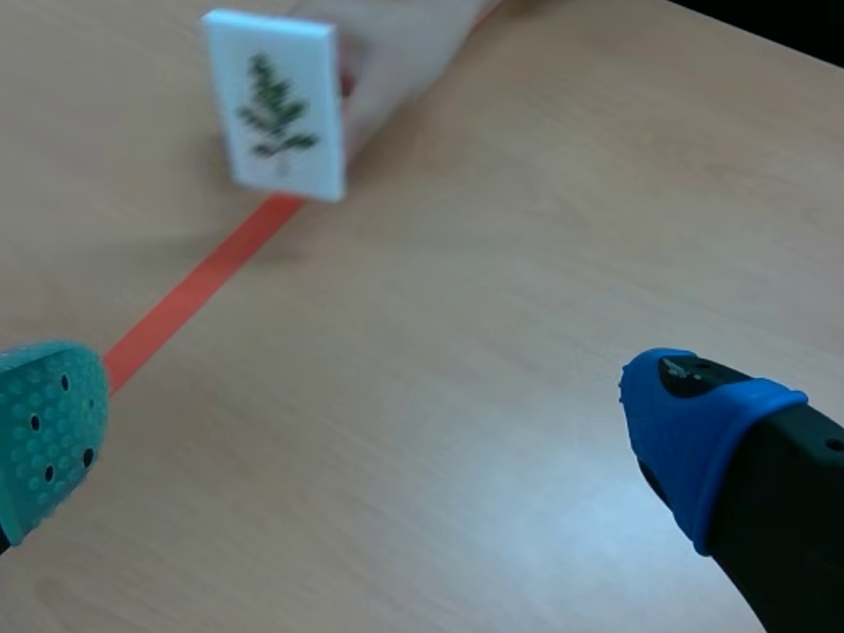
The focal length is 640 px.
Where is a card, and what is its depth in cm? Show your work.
Pixel: (275, 63)
Edge pixels: (268, 16), (281, 191)
Span in pixels = √((281 − 268)² + (191 − 16)²) = 175 px
Actual span ≈ 8.7 cm
Distance from the camera = focal length × actual span ÷ span in pixels = 640 × 8.7 ÷ 175 = 31.8 cm
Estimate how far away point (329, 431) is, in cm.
31.8
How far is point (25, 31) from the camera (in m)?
0.450
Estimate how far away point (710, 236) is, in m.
0.412
